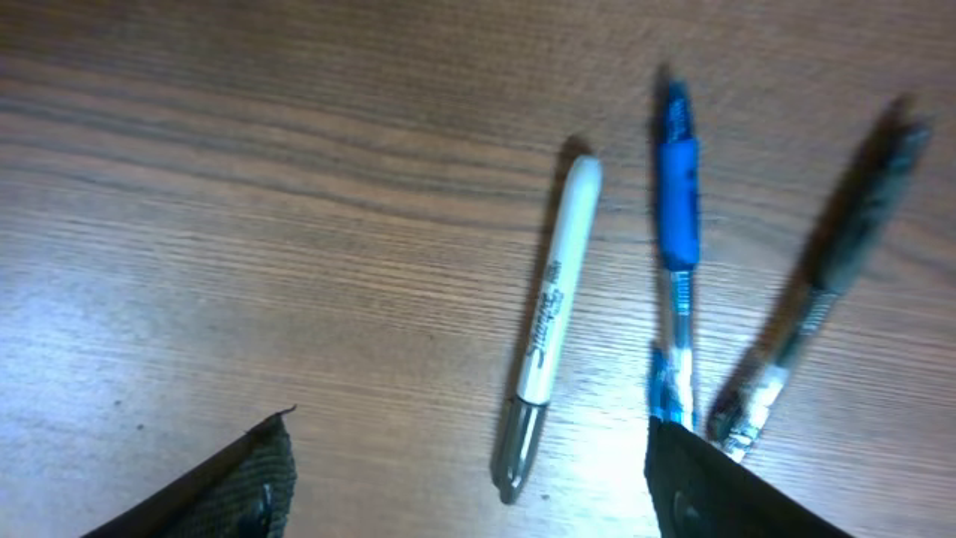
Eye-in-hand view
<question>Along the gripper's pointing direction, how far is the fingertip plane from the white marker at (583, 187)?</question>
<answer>The white marker at (583, 187) lies ahead of the gripper tips, along the gripper axis, by 3.0 in.</answer>
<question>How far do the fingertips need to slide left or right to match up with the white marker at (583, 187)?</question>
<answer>The left/right displacement of the white marker at (583, 187) relative to the tool tip is 1.3 in right.</answer>
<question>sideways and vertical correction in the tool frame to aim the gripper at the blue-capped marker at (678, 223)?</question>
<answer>To line the gripper up with the blue-capped marker at (678, 223) in its own frame, it should move 2.5 in right and 0.8 in up.</answer>
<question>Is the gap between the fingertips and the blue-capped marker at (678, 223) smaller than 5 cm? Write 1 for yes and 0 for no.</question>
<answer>0</answer>
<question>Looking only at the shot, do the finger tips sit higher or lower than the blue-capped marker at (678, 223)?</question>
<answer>The finger tips are lower in the shot.</answer>
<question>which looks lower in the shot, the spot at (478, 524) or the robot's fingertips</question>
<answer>In the shot, the spot at (478, 524) appears lower than the robot's fingertips.</answer>
